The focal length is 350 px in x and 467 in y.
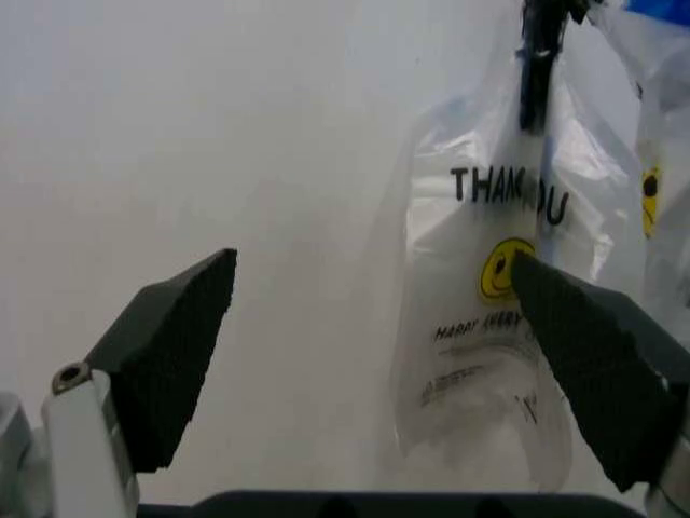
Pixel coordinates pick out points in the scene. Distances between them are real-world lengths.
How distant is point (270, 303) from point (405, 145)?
0.233m

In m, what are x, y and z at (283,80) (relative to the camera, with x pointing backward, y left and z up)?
(-0.414, 0.071, 0.161)

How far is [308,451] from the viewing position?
0.512m

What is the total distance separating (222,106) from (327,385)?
1.002 ft

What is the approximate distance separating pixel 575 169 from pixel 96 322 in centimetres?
58.3

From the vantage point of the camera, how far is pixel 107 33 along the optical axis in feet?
1.277

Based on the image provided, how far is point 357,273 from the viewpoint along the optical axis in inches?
18.35

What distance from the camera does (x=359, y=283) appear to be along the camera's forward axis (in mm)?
469

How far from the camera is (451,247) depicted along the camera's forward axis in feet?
1.270

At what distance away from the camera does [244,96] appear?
41.4 cm

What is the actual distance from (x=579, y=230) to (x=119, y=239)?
1.751 feet

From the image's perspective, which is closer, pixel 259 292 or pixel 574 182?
pixel 574 182

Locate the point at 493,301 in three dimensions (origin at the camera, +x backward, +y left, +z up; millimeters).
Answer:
(-435, -187, -37)

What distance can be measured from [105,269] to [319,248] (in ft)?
0.890

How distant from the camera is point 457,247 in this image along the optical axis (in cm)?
39.1

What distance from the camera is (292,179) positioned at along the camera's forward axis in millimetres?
436

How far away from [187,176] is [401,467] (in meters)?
0.431

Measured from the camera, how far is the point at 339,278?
466 millimetres

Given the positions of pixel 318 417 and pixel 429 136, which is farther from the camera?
pixel 318 417

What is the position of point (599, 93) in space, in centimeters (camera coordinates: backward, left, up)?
(-42.2, -31.2, 15.3)

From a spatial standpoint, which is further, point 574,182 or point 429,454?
point 429,454
